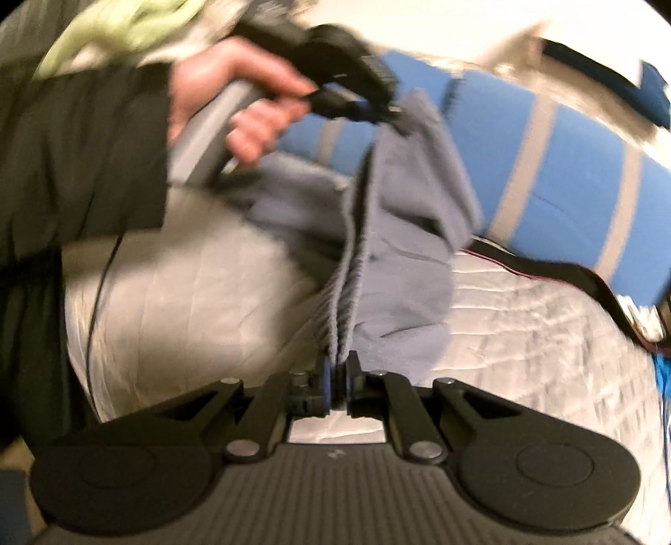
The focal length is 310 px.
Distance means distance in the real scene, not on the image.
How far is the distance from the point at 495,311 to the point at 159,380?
37.9 cm

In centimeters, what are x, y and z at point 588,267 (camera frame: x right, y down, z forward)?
(46.6, -3.2, 42.8)

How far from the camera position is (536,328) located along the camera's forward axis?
345mm

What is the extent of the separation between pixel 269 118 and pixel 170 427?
0.635 feet

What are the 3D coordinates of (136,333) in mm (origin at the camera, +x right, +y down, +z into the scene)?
(-169, 42, 227)

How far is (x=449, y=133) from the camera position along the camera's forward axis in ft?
1.710

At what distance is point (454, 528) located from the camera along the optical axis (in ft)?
0.111

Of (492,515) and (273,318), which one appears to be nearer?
(492,515)

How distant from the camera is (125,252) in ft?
0.988

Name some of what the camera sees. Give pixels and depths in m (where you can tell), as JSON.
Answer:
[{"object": "grey knitted garment", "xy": [411, 201]}, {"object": "pale quilted bed cover", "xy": [188, 285], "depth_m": 0.283}]

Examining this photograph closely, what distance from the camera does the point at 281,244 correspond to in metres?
0.373

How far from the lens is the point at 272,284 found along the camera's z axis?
1.025 ft

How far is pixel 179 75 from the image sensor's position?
141mm

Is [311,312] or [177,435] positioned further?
[311,312]

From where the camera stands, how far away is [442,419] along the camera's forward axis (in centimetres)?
7.7

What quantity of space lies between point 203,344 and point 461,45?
3.334 feet

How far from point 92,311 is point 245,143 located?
218mm

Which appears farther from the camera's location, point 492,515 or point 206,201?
point 206,201
